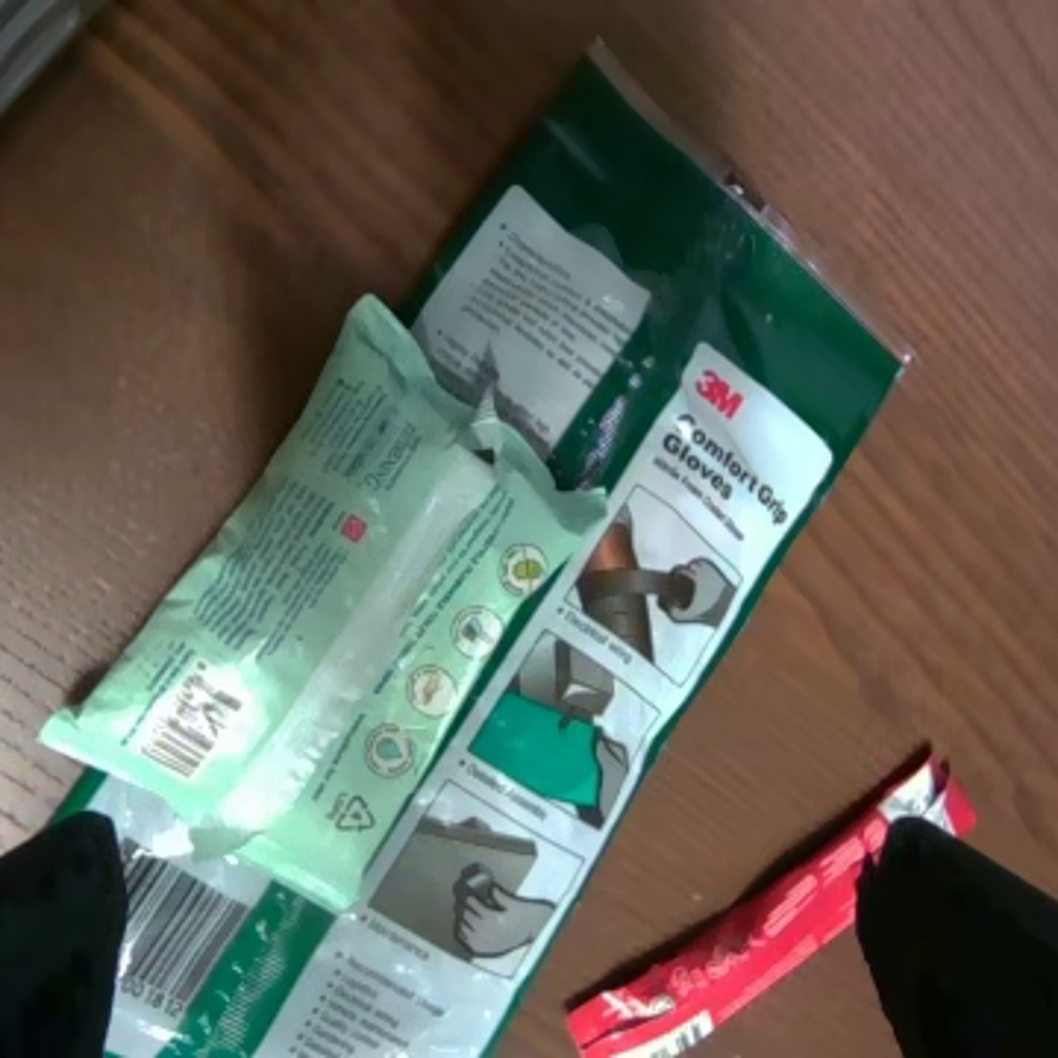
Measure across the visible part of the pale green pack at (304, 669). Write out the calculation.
Real size ≈ 12.1 cm
Edge pixels: (191, 824), (493, 415)
Apparent size = √((493 − 191)² + (824 − 415)²) = 508 px
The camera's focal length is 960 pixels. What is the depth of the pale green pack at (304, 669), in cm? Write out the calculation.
Distance from the camera = focal length × real size ÷ apparent size = 960 × 12.1 ÷ 508 = 22.9 cm
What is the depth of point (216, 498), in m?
0.24
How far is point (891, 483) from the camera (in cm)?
31.3
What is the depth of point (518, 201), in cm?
25.6
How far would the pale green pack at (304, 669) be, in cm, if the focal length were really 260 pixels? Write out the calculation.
Distance from the camera = focal length × real size ÷ apparent size = 260 × 12.1 ÷ 508 = 6.2 cm
